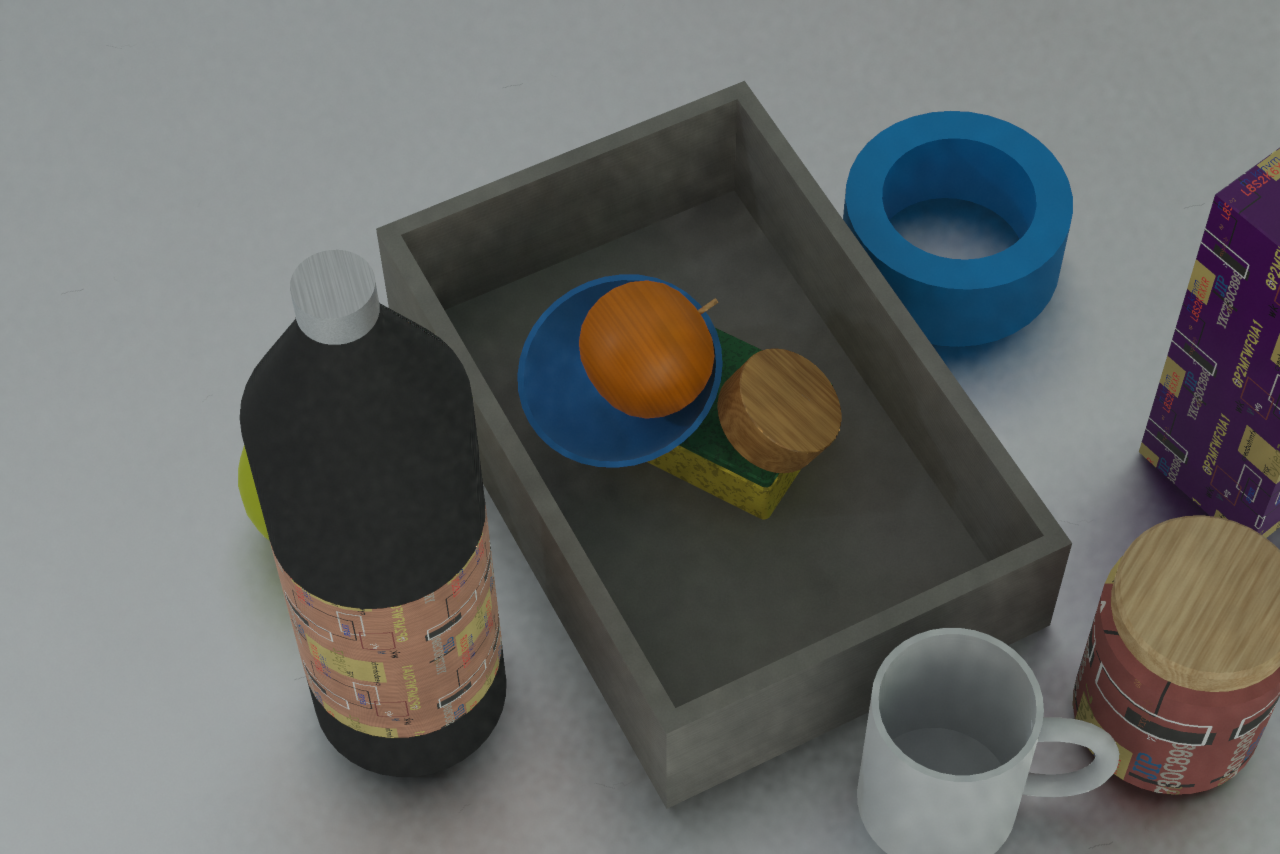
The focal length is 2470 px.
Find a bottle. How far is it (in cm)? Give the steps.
Location: (377, 523)
Edges: (266, 526), (484, 499)
Apparent size = sqrt((484 - 266)**2 + (526 - 499)**2) = 220 px
Physical size ~ 8.5 cm
Distance = focal length * physical size / apparent size = 2470 * 8.5 / 220 = 95.4 cm
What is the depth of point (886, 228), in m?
1.21
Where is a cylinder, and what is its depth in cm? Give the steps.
Location: (779, 411)
Edges: (738, 369), (820, 452)
Apparent size = sqrt((820 - 738)**2 + (452 - 369)**2) = 117 px
Physical size ~ 5.3 cm
Distance = focal length * physical size / apparent size = 2470 * 5.3 / 117 = 111.9 cm
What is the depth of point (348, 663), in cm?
101.5
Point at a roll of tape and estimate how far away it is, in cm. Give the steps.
Location: (977, 176)
Edges: (902, 121), (1038, 314)
Apparent size = sqrt((1038 - 902)**2 + (314 - 121)**2) = 236 px
Physical size ~ 11.9 cm
Distance = focal length * physical size / apparent size = 2470 * 11.9 / 236 = 124.5 cm
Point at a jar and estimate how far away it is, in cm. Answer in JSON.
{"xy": [1185, 653], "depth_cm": 100.6}
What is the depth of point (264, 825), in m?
1.09
